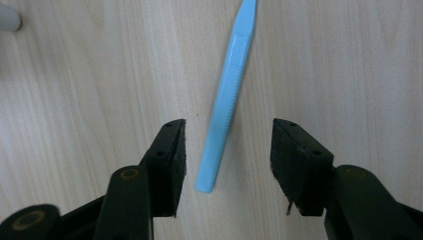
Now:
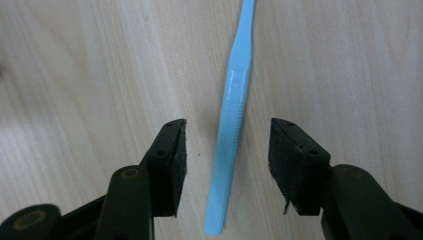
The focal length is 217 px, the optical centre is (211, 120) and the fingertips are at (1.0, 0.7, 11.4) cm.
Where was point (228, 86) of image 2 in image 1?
[230, 49]
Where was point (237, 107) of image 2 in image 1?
[237, 69]
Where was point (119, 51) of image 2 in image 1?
[133, 12]
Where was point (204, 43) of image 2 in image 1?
[212, 10]
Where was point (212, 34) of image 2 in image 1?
[221, 2]
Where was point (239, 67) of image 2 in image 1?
[242, 32]
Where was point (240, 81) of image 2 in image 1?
[242, 45]
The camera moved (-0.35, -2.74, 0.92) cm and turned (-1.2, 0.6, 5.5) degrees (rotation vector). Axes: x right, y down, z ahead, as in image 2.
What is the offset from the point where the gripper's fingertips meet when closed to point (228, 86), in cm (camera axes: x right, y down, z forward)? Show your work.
Match in image 1: (230, 49)
Lens distortion: small
With the camera's turn undone = (230, 49) rotated by (1.2, -0.6, -5.5) degrees = (221, 43)
Shift in y = 43 - 86 = -43 px
Pixels from centre = 43 - 120 = -77 px
Depth = (focal length * move down - pixels from centre * move ahead) / shift = (217 * (-2.74) - (-77) * 0.92) / (-43) = (-594.58 - (-70.84)) / (-43) = -523.74 / (-43) = 12.2 cm
Right of the camera = (x - centre x) * depth / focal length = (228 - 211) * 12.2 / 217 = 1.0 cm
Down from the camera = (y - centre y) * depth / focal length = (86 - 120) * 12.2 / 217 = -1.9 cm
From the fingertips = (right, down, depth) - fingertips = (1.0, -1.9, 12.2) - (1.0, 0.7, 11.4) = (0.0, -2.6, 0.8) cm
Between the fingers? no
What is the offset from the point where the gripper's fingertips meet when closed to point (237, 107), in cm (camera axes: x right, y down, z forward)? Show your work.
Match in image 1: (237, 69)
Lens distortion: small
With the camera's turn undone = (237, 69) rotated by (1.2, -0.6, -5.5) degrees = (230, 62)
Shift in y = 62 - 107 = -45 px
Pixels from centre = 62 - 120 = -58 px
Depth = (focal length * move down - pixels from centre * move ahead) / shift = (217 * (-2.74) - (-58) * 0.92) / (-45) = (-594.58 - (-53.36)) / (-45) = -541.22 / (-45) = 12.0 cm
Right of the camera = (x - centre x) * depth / focal length = (237 - 211) * 12.0 / 217 = 1.4 cm
Down from the camera = (y - centre y) * depth / focal length = (107 - 120) * 12.0 / 217 = -0.7 cm
From the fingertips = (right, down, depth) - fingertips = (1.4, -0.7, 12.0) - (1.0, 0.7, 11.4) = (0.4, -1.4, 0.6) cm
Between the fingers? maybe
